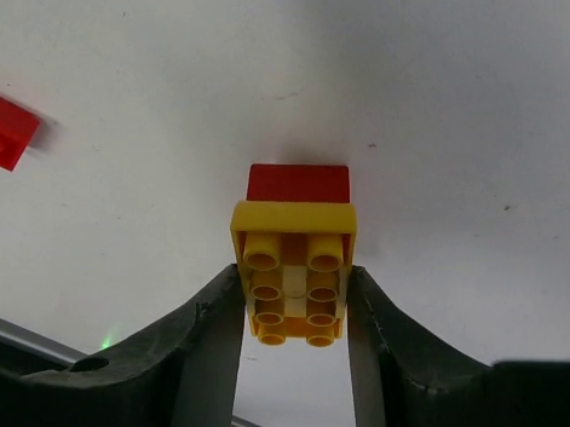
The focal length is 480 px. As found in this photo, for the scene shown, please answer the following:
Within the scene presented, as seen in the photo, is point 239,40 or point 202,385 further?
point 239,40

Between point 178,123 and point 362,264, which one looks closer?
point 178,123

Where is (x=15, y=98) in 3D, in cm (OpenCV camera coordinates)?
(-7.6, -3.2, 13.8)

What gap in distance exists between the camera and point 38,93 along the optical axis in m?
0.136

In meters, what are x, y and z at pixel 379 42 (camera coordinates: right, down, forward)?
(0.023, -0.042, 0.117)

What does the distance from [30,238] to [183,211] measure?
0.223 ft

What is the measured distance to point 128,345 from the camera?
87 mm

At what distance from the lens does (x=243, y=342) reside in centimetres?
26.6

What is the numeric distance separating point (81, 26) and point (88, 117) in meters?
0.030

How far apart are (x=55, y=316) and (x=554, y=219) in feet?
0.778

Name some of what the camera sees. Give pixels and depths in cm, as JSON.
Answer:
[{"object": "yellow brick", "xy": [293, 272], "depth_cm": 13.0}]

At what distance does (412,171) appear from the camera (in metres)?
0.152

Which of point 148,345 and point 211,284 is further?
point 211,284

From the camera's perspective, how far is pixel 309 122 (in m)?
0.138

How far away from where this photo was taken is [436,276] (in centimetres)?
20.1

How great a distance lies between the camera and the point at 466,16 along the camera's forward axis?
110 mm

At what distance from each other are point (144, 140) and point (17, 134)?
34mm

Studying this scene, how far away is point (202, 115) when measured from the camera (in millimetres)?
139
